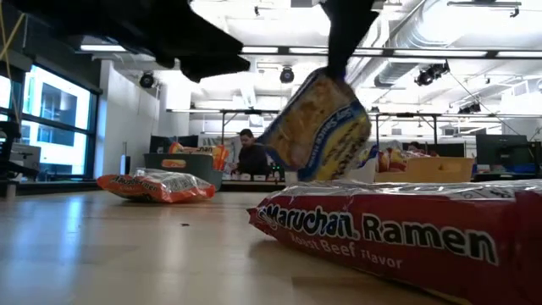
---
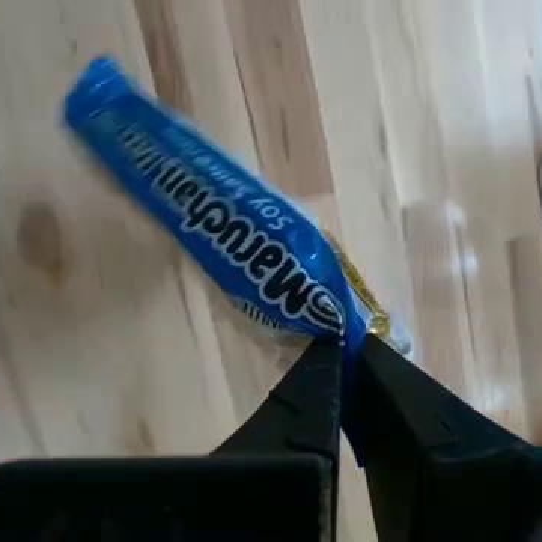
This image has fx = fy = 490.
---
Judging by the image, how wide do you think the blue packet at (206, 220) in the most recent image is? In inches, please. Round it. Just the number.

1

